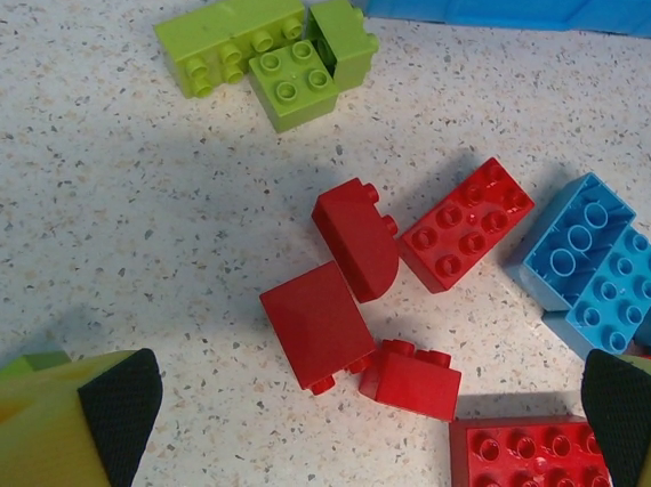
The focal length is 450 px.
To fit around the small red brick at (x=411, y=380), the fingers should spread 3.6 centimetres.
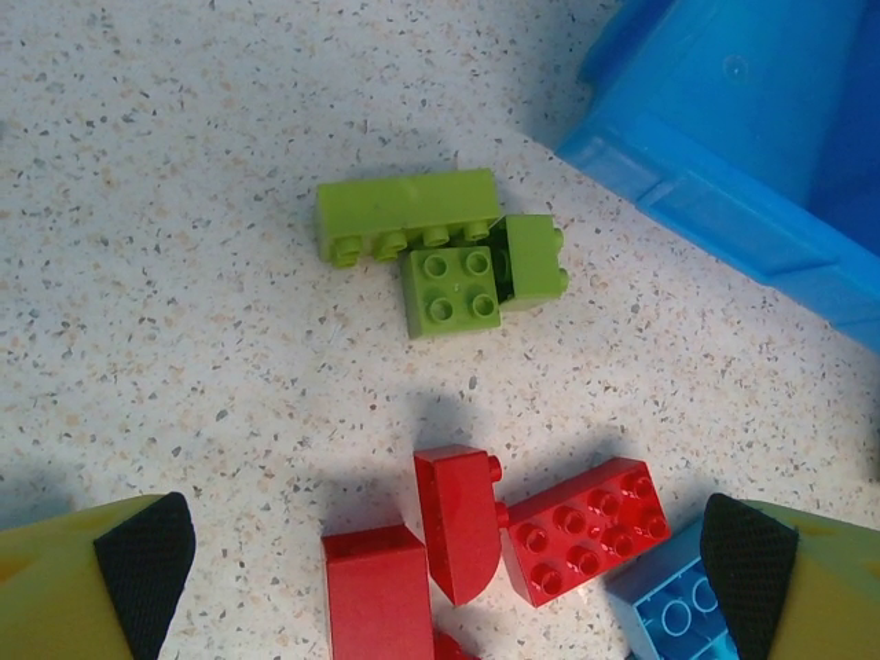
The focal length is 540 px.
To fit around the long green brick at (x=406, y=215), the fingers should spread 2.5 centimetres.
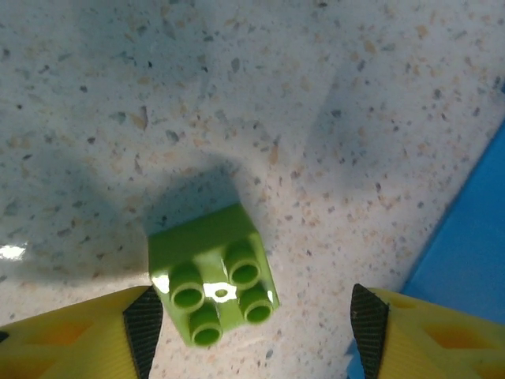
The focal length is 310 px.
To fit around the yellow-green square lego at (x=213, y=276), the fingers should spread 3.1 centimetres.
